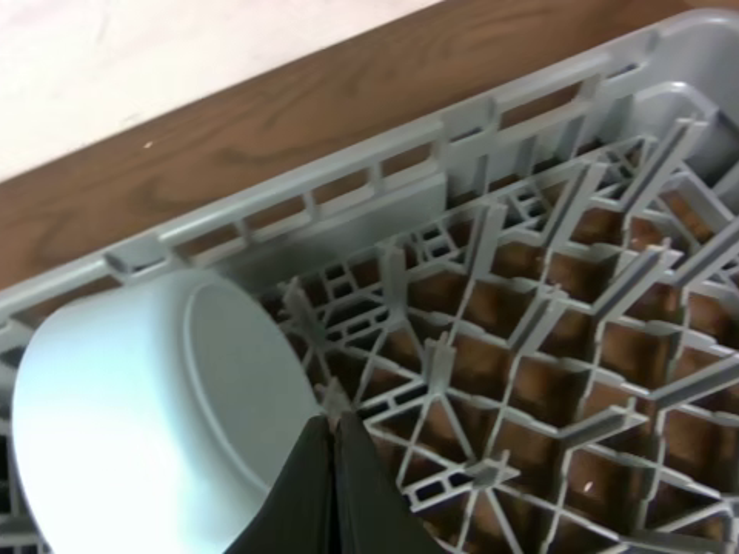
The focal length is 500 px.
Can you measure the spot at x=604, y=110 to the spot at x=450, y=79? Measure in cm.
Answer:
13.4 cm.
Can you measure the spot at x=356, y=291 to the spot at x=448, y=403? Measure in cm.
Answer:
8.5 cm.
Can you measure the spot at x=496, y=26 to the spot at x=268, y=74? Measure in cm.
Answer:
19.4 cm.
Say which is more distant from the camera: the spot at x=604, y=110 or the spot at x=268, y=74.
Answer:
The spot at x=268, y=74.
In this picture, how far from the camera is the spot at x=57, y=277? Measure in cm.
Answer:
23.9 cm.
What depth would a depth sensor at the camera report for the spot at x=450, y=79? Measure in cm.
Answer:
40.3 cm.
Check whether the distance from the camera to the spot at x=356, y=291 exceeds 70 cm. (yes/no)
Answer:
No.
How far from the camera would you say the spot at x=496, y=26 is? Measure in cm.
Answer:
42.1 cm.
